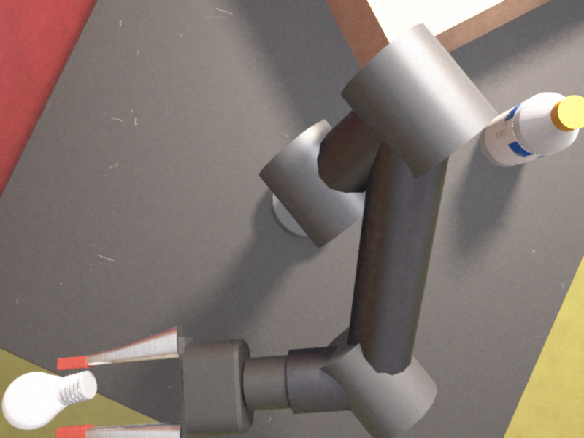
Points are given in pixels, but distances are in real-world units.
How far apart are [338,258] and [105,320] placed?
275 mm

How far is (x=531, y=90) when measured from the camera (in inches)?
23.79

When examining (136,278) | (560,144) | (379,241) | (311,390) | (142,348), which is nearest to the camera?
(379,241)

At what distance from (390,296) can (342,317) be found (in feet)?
0.76

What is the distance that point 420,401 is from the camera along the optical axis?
15.66 inches

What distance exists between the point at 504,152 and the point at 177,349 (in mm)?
393

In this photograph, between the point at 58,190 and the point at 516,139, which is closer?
the point at 516,139

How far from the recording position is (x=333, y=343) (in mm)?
448

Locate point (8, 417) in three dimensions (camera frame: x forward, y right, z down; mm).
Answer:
(448, -247, 173)

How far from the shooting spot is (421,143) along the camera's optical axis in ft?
1.02

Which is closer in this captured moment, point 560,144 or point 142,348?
point 142,348

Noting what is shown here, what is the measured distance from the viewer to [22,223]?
585 millimetres

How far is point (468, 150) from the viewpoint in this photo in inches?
23.63

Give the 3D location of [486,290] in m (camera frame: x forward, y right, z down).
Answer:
(0.595, 0.226, 0.083)

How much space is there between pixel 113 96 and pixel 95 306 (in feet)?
0.79

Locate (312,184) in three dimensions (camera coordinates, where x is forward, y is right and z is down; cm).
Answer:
(37.3, 1.5, -2.5)

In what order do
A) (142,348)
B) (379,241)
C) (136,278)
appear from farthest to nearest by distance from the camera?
(136,278), (142,348), (379,241)

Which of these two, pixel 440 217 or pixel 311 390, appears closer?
pixel 311 390

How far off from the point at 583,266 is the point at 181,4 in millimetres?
1089

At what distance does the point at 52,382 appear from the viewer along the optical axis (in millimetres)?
459

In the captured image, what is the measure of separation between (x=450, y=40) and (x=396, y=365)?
1.135ft

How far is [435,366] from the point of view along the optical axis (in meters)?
0.59

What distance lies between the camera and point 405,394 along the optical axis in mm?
395
